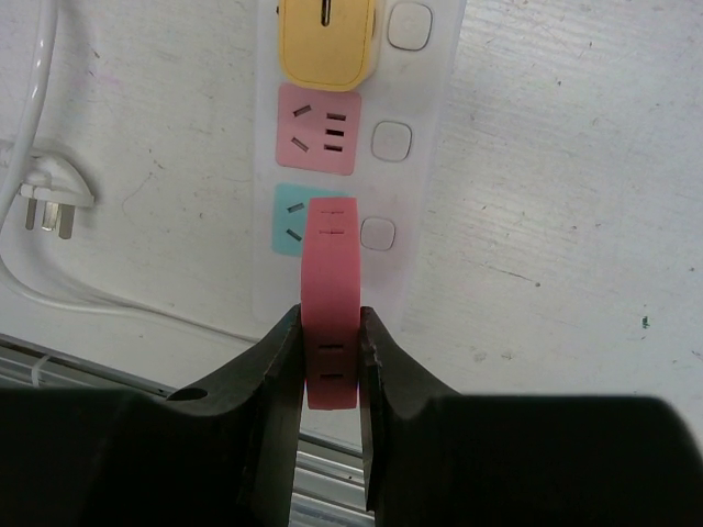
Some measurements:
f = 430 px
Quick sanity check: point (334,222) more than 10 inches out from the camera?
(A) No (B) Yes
(A)
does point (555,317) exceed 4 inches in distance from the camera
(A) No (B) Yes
(B)
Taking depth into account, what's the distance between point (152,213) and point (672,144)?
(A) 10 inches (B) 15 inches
(A)
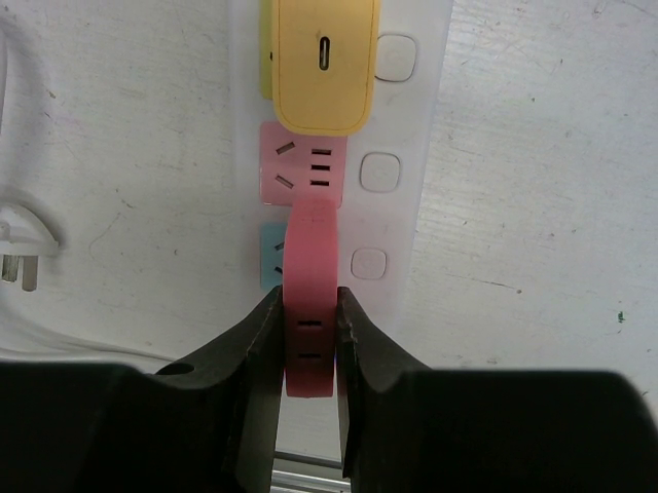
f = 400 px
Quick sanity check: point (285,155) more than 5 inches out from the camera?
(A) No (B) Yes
(B)
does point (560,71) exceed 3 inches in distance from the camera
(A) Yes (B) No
(A)
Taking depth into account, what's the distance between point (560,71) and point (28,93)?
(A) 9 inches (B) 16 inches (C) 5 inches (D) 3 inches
(A)
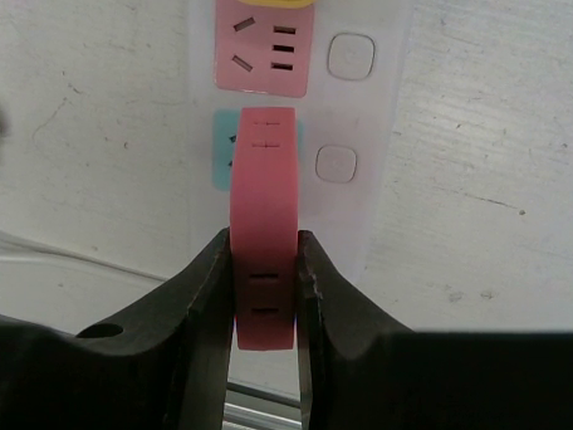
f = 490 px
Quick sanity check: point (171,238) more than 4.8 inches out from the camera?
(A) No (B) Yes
(B)
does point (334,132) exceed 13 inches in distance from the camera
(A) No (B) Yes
(A)
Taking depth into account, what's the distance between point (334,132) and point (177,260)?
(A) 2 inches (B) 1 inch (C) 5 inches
(C)
